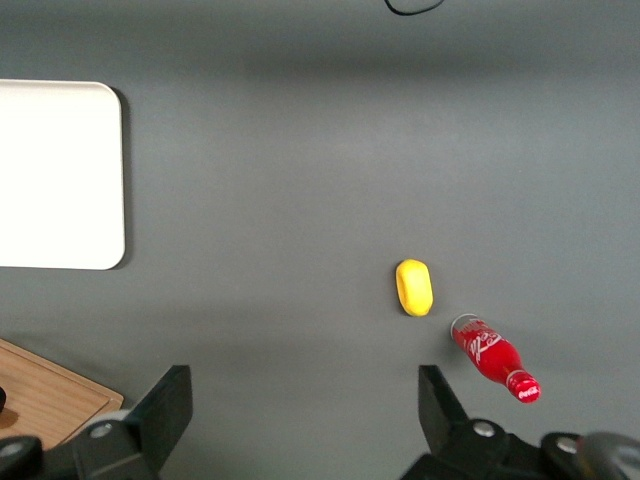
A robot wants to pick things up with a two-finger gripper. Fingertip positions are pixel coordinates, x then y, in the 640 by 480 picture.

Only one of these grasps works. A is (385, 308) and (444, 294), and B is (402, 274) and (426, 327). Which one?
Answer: A

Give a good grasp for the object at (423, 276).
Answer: [[389, 289], [434, 283]]

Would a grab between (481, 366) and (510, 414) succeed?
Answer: No

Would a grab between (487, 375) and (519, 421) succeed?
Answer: No

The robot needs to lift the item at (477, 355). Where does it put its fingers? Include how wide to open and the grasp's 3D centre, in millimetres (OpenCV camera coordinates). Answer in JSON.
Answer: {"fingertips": [[497, 392], [528, 360]], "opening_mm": 49, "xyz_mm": [206, 149, 419]}

